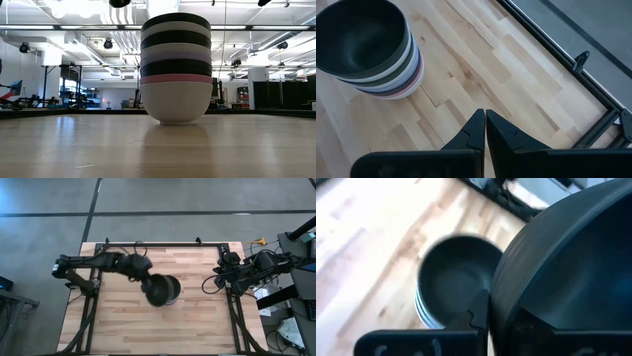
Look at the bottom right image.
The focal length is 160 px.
**Question:** How far is the surface at (474, 213) from where the picture was taken? Answer in mm.
**Answer:** 529 mm.

**Question:** Need to know if the surface at (519, 332) is further from the camera than the surface at (458, 281).
**Answer:** No.

**Question:** Where along the depth axis is the surface at (489, 256), counting from the camera? Answer in mm.
**Answer:** 271 mm.

**Question:** Distance of the surface at (405, 261) from the lens? Answer in mm.
**Answer:** 391 mm.

**Question:** From the camera's point of view, is the surface at (434, 228) or the surface at (502, 207) farther away?
**Answer:** The surface at (502, 207).

**Question:** how far is the surface at (434, 228) from the surface at (489, 256) in real life
Answer in mm.
**Answer:** 249 mm.

